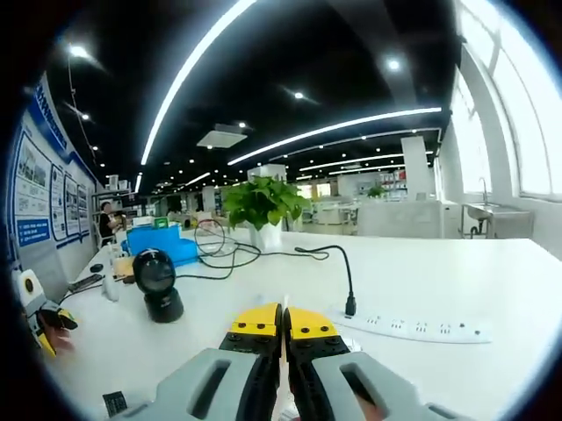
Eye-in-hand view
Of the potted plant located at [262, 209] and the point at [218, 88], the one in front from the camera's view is the potted plant located at [262, 209].
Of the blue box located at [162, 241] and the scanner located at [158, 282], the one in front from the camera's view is the scanner.
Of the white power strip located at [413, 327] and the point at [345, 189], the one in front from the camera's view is the white power strip located at [413, 327].
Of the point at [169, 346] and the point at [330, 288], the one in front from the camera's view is the point at [169, 346].
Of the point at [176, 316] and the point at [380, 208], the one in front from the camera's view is the point at [176, 316].
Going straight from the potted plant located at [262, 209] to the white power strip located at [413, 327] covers 24.2 inches.
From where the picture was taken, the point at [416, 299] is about 10.6 inches away.
